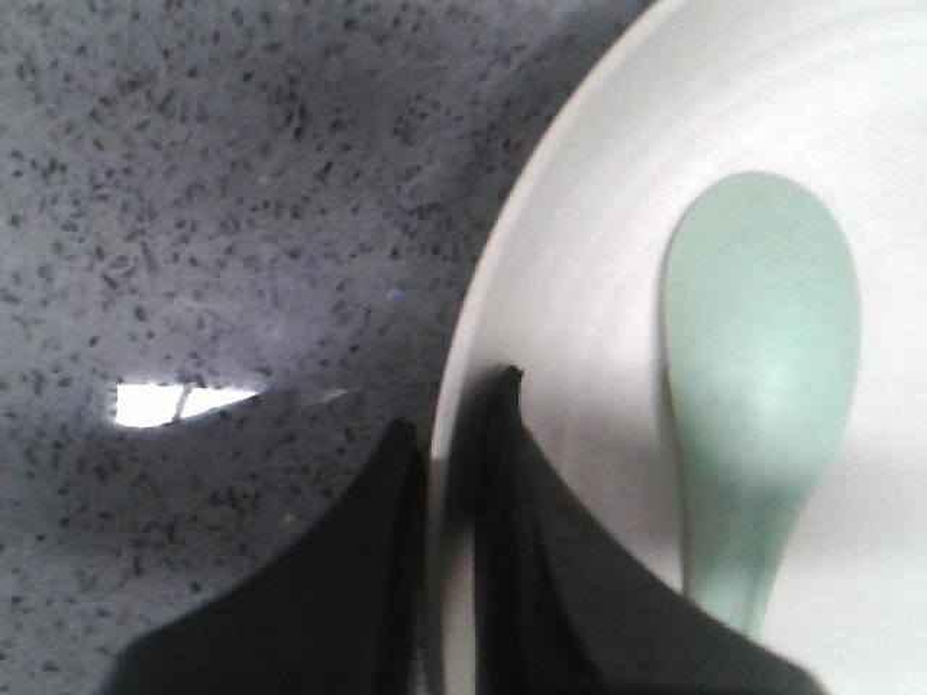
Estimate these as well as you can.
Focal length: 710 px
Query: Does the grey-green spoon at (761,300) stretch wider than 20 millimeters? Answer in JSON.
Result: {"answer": true}
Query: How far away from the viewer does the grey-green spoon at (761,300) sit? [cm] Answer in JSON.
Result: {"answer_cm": 14.5}
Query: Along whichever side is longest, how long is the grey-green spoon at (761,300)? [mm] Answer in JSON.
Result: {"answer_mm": 92}
